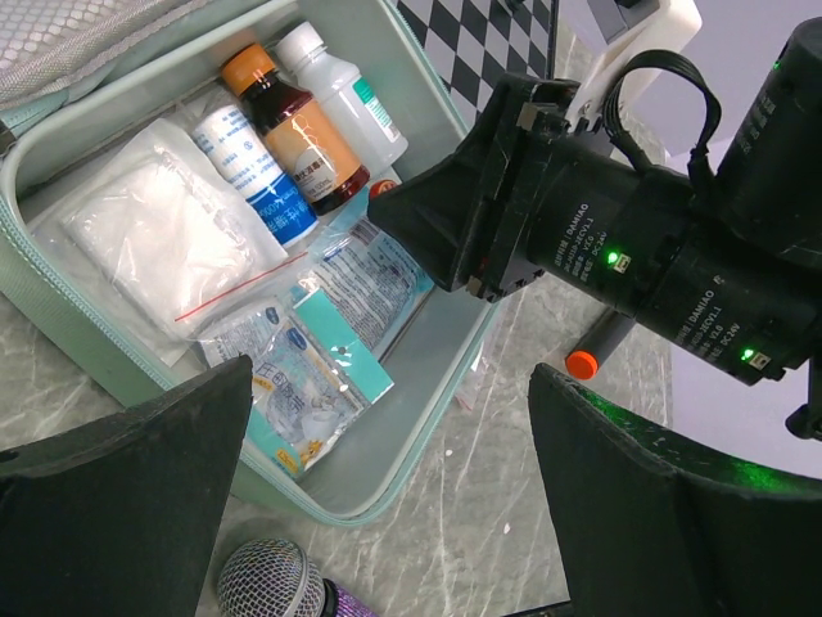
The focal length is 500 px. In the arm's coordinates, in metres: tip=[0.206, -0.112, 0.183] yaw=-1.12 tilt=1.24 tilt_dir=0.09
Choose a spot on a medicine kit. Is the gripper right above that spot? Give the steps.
Medicine kit: at (121, 73)
Where the gripper would land: (181, 387)
Offset right in the image ≈ -0.061 m
Offset up in the image ≈ 0.117 m
Image right, in the arm's axes = (cos(yaw), sin(yaw)) = (cos(-1.12), sin(-1.12)) = (0.436, -0.900)
Image up, in the arm's axes = (-sin(yaw), cos(yaw)) = (0.900, 0.436)
Move = offset right × image right + offset up × image up = -0.061 × (0.436, -0.900) + 0.117 × (0.900, 0.436) = (0.079, 0.106) m
New position = tip + move = (0.206, -0.112) + (0.079, 0.106) = (0.285, -0.006) m
Distance to move = √(0.079² + 0.106²) = 0.132 m
Lined up (within 0.02 m)? 0.132 ≥ 0.02, so no
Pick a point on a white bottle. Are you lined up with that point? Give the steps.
White bottle: at (335, 82)
Where the gripper would land: (181, 387)
Offset right in the image ≈ 0.062 m
Offset up in the image ≈ 0.193 m
Image right, in the arm's axes = (cos(yaw), sin(yaw)) = (cos(-1.12), sin(-1.12)) = (0.436, -0.900)
Image up, in the arm's axes = (-sin(yaw), cos(yaw)) = (0.900, 0.436)
Move = offset right × image right + offset up × image up = 0.062 × (0.436, -0.900) + 0.193 × (0.900, 0.436) = (0.201, 0.028) m
New position = tip + move = (0.206, -0.112) + (0.201, 0.028) = (0.407, -0.084) m
Distance to move = √(0.201² + 0.028²) = 0.203 m
Lined up (within 0.02 m)? 0.203 ≥ 0.02, so no
